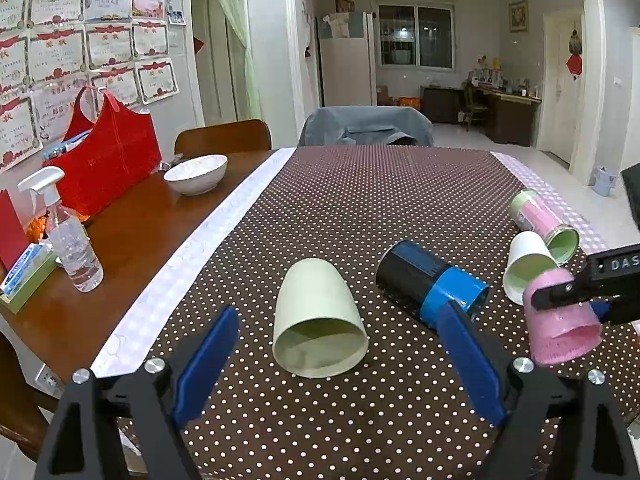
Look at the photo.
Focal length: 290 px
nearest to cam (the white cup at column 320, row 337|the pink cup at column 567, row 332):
pink cup
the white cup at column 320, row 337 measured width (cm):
7.0
